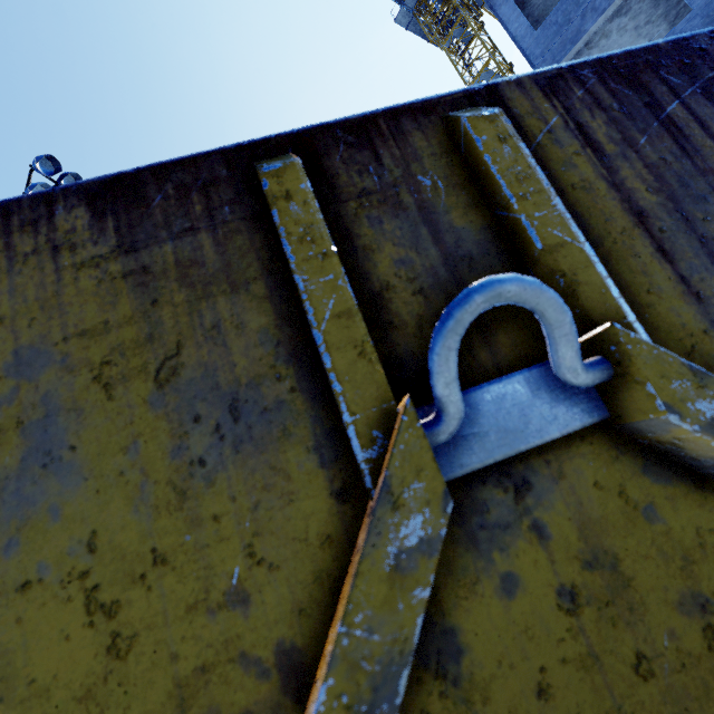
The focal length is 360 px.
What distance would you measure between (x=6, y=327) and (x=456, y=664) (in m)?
0.69

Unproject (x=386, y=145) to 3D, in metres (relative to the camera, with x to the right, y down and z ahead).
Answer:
(0.05, -0.35, 0.60)

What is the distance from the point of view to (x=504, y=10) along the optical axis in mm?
14141

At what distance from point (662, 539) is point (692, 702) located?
0.15 metres

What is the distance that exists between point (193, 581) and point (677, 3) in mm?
21398

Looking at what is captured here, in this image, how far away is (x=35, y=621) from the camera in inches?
15.0

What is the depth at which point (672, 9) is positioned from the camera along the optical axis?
42.5 ft

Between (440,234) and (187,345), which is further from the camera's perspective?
(440,234)

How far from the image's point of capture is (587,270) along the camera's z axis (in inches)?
18.9

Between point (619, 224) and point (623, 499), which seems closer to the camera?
point (623, 499)

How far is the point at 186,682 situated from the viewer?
0.37m

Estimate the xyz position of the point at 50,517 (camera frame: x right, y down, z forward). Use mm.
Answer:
(-354, 185, 412)

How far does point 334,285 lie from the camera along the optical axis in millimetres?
463

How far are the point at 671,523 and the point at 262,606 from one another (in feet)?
1.59

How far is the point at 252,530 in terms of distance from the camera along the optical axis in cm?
41

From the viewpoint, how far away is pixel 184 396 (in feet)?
1.50

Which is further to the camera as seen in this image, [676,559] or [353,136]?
[353,136]

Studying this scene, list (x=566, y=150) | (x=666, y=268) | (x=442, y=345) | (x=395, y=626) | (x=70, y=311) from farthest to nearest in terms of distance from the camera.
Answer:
(x=566, y=150), (x=666, y=268), (x=70, y=311), (x=442, y=345), (x=395, y=626)

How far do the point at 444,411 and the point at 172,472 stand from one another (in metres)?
0.33

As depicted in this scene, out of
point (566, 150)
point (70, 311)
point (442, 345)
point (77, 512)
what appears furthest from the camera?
point (566, 150)

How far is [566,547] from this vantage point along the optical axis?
416mm

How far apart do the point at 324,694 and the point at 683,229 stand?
30.2 inches

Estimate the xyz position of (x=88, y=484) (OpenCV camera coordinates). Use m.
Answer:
(-0.32, 0.15, 0.42)
